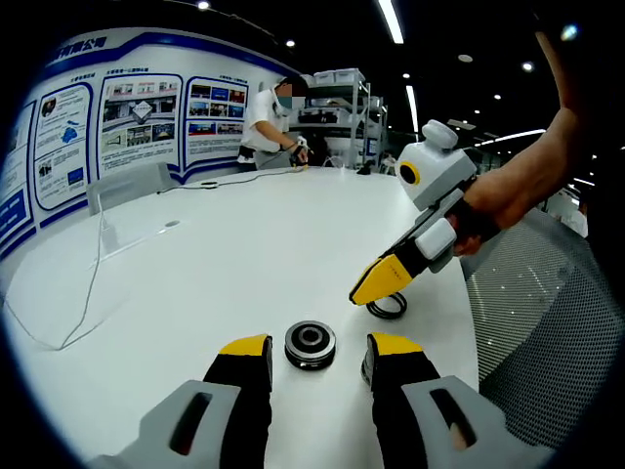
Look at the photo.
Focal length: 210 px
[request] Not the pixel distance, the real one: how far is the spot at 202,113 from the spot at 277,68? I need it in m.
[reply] 1.586 metres
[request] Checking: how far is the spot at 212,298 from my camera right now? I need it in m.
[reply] 0.212 metres
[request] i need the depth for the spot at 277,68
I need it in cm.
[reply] 241.4 centimetres
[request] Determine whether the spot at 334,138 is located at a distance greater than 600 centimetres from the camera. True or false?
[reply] false
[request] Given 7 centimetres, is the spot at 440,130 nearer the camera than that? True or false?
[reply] false
